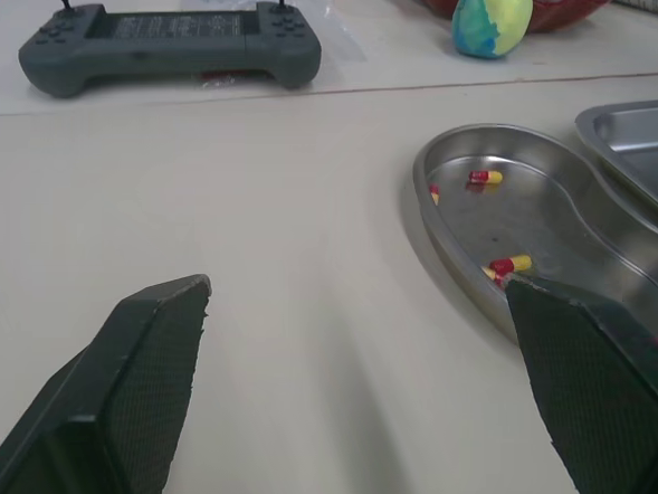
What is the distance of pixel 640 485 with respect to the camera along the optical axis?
61mm

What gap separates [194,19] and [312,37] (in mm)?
102

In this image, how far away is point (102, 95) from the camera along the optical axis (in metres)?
0.33

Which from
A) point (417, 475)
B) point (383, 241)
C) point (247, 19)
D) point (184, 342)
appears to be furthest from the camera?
point (247, 19)

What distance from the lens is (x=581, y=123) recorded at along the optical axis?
0.30 meters

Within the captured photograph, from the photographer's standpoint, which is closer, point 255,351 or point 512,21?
point 255,351

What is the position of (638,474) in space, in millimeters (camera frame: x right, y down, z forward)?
(43, 32, 61)

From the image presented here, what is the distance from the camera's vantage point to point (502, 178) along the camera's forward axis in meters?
0.28

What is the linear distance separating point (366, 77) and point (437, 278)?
0.740 ft

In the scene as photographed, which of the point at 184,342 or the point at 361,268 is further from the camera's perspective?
the point at 361,268

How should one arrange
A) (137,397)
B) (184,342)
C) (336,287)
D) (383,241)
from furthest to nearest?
(383,241), (336,287), (184,342), (137,397)

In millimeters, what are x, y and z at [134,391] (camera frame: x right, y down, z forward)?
(-28, 21, 63)

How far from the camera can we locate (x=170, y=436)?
0.08m

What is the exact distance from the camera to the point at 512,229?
25.0 cm

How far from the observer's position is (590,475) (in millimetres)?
71

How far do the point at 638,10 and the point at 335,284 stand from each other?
1.994 feet

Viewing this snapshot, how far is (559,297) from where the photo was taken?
0.260ft

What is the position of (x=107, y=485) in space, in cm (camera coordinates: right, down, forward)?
(-3.0, 3.2, 5.8)

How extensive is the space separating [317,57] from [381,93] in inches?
2.30

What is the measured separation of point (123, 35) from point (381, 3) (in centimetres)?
31.0

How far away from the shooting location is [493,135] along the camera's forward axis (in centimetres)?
28.8

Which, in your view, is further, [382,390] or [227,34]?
[227,34]

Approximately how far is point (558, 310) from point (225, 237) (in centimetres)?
17.4
